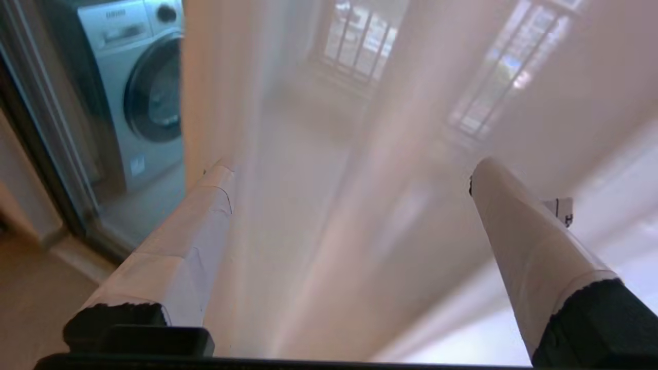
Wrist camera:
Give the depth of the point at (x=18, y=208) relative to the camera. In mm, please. 1062 mm
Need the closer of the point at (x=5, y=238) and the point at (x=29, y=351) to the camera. the point at (x=29, y=351)
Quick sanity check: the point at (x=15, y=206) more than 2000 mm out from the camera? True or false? false
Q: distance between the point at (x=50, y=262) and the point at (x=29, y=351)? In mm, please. 319 mm
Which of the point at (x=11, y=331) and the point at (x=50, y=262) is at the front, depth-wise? the point at (x=11, y=331)
